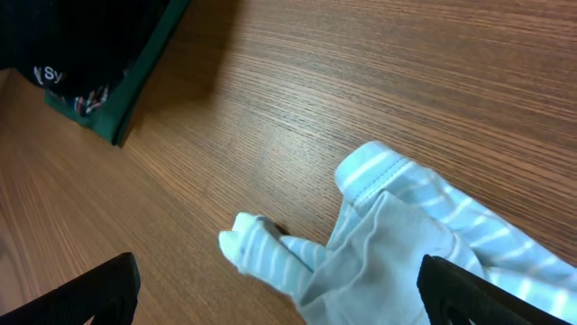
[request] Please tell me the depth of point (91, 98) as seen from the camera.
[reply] 0.320 metres.
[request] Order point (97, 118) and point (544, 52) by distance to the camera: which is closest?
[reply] Point (544, 52).
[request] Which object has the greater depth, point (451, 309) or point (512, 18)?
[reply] Point (512, 18).
